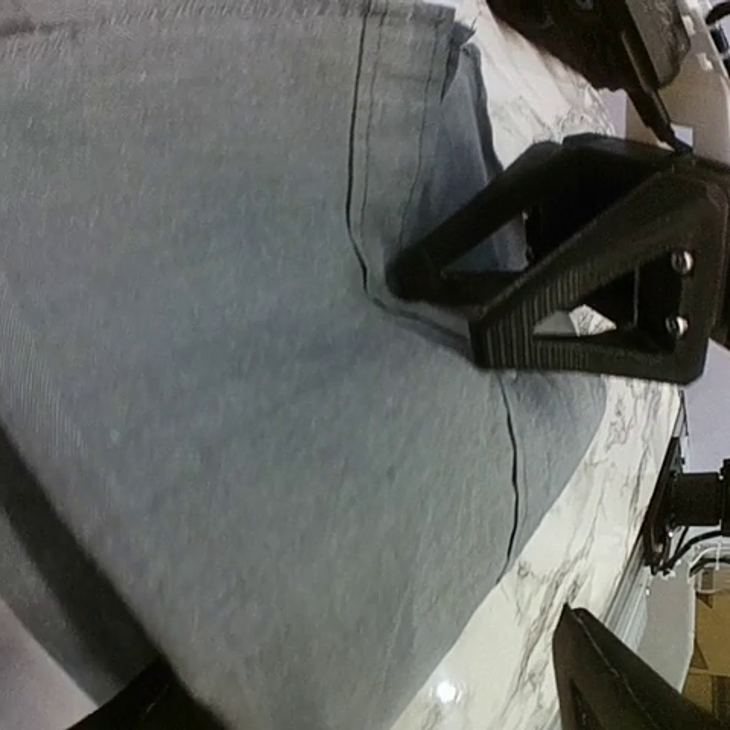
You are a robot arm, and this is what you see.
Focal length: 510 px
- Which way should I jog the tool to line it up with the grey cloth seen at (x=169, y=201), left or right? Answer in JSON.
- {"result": "left"}
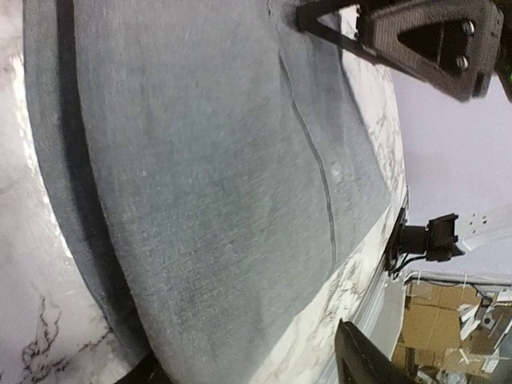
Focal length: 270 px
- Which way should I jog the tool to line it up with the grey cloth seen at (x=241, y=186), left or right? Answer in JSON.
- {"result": "left"}
